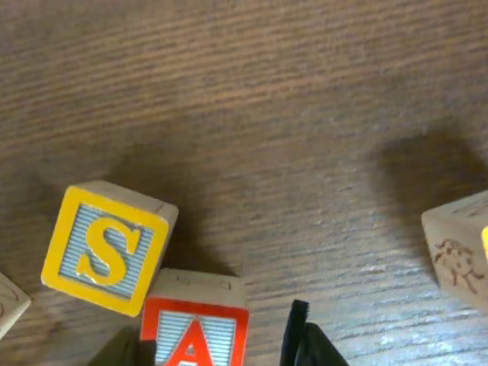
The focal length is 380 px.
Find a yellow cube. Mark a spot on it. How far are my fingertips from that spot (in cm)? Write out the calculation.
Where the fingertips would meet: at (193, 348), depth ≈ 9.5 cm
Yellow cube: at (116, 222), depth ≈ 10.6 cm
Forward = object depth - fingertip depth = 10.6 - 9.5 = 1.1 cm
Right of the fingertips ≈ -2.2 cm
Down from the fingertips ≈ -3.1 cm
Distance = √(forward² + right² + down²) = √(1.1² + (-2.2)² + (-3.1)²) = 4.0 cm
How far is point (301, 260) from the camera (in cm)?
13.7
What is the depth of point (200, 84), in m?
0.13
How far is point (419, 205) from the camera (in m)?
0.13
